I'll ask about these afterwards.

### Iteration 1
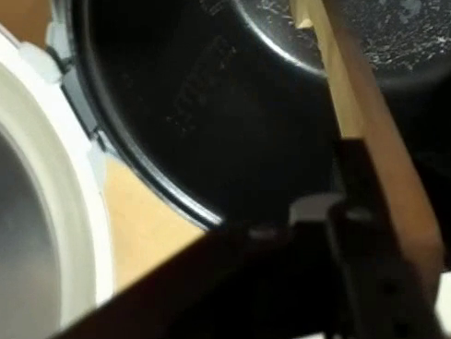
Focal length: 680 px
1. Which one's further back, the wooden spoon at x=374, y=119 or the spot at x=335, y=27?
spot at x=335, y=27
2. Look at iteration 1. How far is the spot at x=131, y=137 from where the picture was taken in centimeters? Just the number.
34.2

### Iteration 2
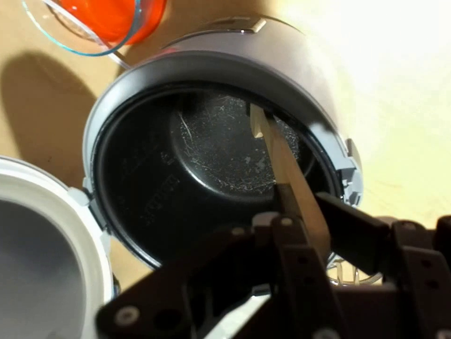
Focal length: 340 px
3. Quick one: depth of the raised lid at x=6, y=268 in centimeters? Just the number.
29.2
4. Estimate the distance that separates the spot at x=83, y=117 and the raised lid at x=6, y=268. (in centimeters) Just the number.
33.6
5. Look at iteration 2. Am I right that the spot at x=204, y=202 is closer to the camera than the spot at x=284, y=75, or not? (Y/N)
N
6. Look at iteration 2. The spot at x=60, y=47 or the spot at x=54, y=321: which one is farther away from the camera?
spot at x=60, y=47
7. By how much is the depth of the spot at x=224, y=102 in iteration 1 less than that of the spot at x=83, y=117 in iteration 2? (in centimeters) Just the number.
17.3
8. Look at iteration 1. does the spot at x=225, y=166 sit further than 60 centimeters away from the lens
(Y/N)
N
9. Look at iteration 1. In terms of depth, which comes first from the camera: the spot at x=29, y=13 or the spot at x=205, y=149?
spot at x=205, y=149
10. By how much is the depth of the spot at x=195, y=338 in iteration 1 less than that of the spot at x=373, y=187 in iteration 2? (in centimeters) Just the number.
41.2
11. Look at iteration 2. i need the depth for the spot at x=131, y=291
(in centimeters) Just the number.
9.3
